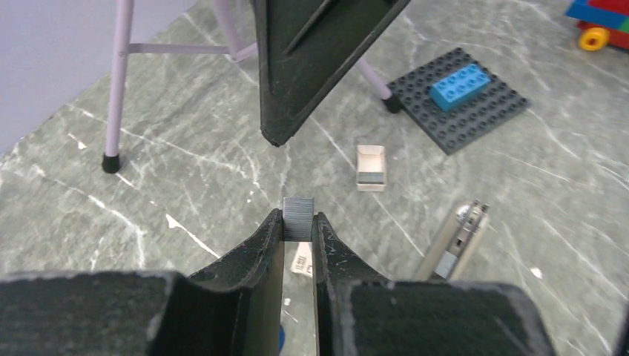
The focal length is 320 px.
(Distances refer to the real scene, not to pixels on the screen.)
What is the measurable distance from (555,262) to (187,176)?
41.2cm

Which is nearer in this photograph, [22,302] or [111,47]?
[22,302]

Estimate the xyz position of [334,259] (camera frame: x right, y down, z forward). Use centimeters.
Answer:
(0.6, 2.2, 8.8)

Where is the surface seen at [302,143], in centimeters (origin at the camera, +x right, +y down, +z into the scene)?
(-1.4, -4.6, 40.5)

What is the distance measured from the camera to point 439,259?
301 mm

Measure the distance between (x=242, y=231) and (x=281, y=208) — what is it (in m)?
0.051

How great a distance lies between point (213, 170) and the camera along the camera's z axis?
0.399 metres

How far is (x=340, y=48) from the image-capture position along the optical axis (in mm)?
130

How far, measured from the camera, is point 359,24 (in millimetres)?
129

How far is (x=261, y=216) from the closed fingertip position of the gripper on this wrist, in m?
0.222

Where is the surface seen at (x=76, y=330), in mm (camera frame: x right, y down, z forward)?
(-23, 15, 31)

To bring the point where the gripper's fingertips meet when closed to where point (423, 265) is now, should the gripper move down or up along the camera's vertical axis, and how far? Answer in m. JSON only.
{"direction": "down", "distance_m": 0.068}

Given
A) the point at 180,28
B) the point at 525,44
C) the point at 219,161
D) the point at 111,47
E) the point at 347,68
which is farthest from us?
the point at 180,28

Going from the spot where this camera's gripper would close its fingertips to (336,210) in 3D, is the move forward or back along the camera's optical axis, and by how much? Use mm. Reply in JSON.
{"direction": "forward", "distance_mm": 209}

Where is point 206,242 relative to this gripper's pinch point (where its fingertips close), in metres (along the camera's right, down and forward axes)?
(-0.113, 0.052, 0.205)

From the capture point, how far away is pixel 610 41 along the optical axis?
0.425 meters

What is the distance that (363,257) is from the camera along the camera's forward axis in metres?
0.331

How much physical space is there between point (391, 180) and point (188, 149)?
260 mm

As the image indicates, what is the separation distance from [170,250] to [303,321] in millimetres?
166

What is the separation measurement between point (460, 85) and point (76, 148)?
1.671ft

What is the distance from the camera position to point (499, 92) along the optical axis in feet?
1.320

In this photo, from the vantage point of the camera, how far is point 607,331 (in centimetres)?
28.0

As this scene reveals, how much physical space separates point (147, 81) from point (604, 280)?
2.005ft

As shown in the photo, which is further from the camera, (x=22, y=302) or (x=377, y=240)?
(x=377, y=240)

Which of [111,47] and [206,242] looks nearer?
[206,242]

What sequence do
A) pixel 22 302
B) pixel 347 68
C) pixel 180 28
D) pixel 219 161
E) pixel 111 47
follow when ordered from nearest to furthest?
pixel 22 302
pixel 347 68
pixel 219 161
pixel 111 47
pixel 180 28

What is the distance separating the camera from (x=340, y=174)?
37.9 centimetres
